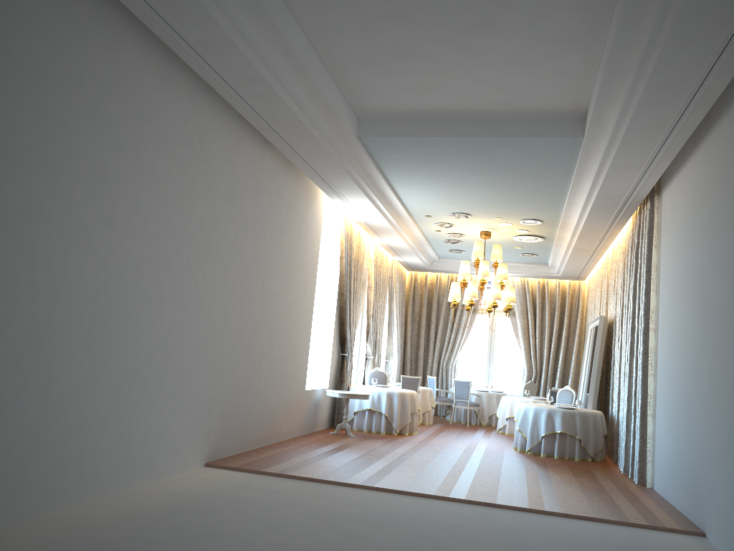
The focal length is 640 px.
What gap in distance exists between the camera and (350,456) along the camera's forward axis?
900 cm

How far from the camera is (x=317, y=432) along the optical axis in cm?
1150

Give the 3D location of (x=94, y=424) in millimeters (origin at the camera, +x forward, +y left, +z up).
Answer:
(5468, 2346, -1279)

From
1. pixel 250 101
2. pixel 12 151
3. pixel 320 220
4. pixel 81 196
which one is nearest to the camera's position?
pixel 12 151

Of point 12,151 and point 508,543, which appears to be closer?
point 12,151

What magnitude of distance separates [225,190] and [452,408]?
420 inches

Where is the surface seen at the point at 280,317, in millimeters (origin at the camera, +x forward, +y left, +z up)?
(9579, 1302, -632)

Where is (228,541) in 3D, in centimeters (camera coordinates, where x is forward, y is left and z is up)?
(469, 102, -196)

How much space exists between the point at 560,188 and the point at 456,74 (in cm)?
376

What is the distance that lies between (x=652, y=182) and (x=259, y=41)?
18.2 feet

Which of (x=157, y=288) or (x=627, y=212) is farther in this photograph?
(x=627, y=212)

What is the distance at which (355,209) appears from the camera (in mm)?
11537

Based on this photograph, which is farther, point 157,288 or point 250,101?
point 250,101

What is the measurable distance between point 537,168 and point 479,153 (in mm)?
1005

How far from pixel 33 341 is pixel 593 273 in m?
14.4

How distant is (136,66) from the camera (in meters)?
5.76

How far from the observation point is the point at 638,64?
554 cm

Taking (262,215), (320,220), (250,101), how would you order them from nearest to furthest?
(250,101) → (262,215) → (320,220)

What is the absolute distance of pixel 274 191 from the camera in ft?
29.7

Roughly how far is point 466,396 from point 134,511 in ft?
36.7

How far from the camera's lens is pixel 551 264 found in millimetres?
16609

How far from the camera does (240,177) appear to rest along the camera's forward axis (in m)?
7.97

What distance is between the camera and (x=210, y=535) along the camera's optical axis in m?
4.79
